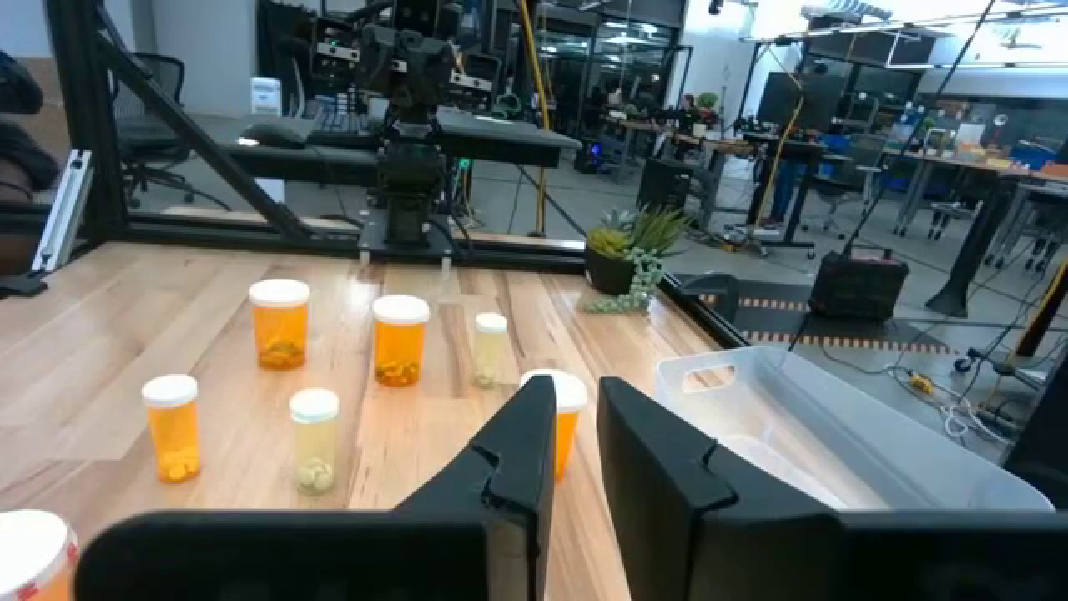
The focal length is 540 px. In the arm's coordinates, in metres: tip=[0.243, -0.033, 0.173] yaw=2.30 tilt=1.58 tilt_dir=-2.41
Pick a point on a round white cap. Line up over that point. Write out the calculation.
Round white cap: pixel (397, 309)
Where the gripper would land: below the picture
Error right in the picture ≈ -0.106 m
Error up in the picture ≈ 0.316 m
Picture right, in the arm's axes = (cos(yaw), sin(yaw)) = (cos(2.30), sin(2.30)) = (-0.666, 0.746)
Picture up, in the arm's axes = (-sin(yaw), cos(yaw)) = (-0.746, -0.666)
Move = error right · picture right + error up · picture up = -0.106 · (-0.666, 0.746) + 0.316 · (-0.746, -0.666) = (-0.165, -0.290) m
Target = tip + move = (0.243, -0.033) + (-0.165, -0.290) = (0.078, -0.323) m
Distance to move = √((-0.165)² + (-0.290)²) = 0.334 m
Lined up already (within 0.02 m)? 0.334 ≥ 0.02, so no
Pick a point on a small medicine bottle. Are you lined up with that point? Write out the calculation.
Small medicine bottle: pixel (491, 324)
Where the gripper would land: below the picture
Error right in the picture ≈ -0.029 m
Error up in the picture ≈ 0.323 m
Picture right, in the arm's axes = (cos(yaw), sin(yaw)) = (cos(2.30), sin(2.30)) = (-0.666, 0.746)
Picture up, in the arm's axes = (-sin(yaw), cos(yaw)) = (-0.746, -0.666)
Move = error right · picture right + error up · picture up = -0.029 · (-0.666, 0.746) + 0.323 · (-0.746, -0.666) = (-0.222, -0.237) m
Target = tip + move = (0.243, -0.033) + (-0.222, -0.237) = (0.021, -0.270) m
Distance to move = √((-0.222)² + (-0.237)²) = 0.325 m
Lined up (within 0.02 m)? 0.325 ≥ 0.02, so no
